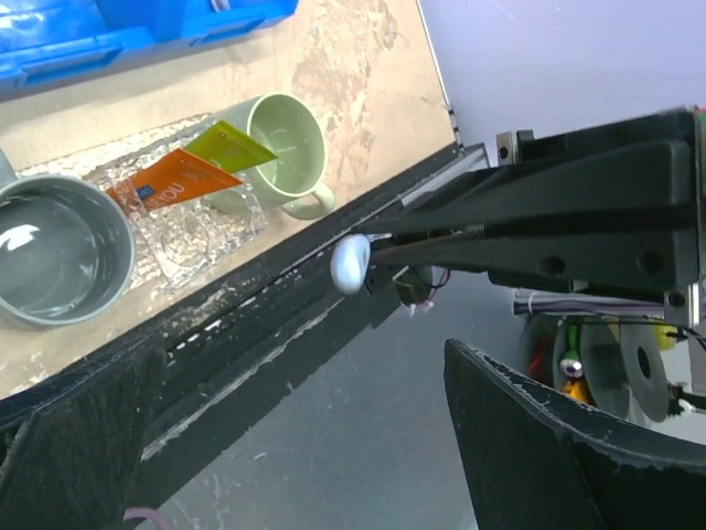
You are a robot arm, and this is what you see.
Which sits closer to the camera, the surface at (150,347) or the surface at (207,502), in this frame? Return JSON.
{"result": "surface at (150,347)"}
Check: the surface at (33,83) nearer than 70 cm to camera? Return JSON.
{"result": true}
Between the surface at (655,489) and the surface at (703,160), which is further from where the shot was taken? Return JSON.
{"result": "surface at (703,160)"}
